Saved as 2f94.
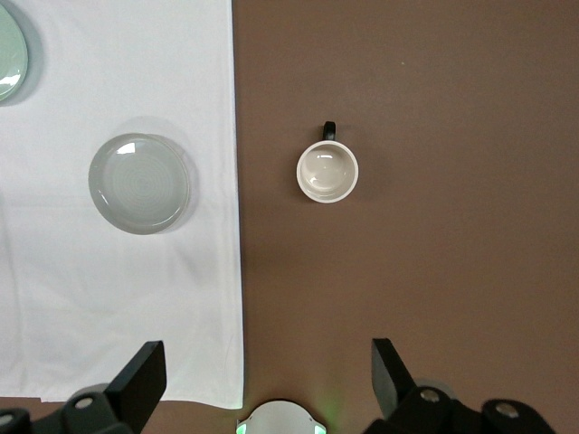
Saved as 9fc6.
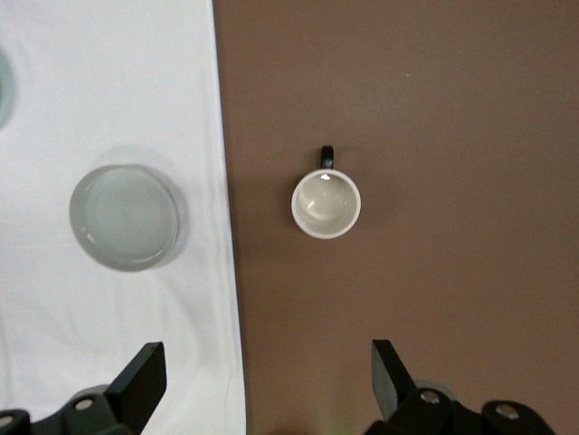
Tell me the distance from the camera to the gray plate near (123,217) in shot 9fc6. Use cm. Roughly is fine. approx. 59 centimetres
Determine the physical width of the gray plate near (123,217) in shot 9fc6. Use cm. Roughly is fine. approx. 19 centimetres
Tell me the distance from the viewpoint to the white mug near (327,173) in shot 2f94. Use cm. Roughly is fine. approx. 62 centimetres
